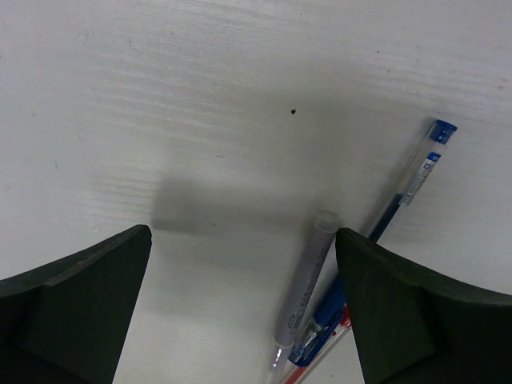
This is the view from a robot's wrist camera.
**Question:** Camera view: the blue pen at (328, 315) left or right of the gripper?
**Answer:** right

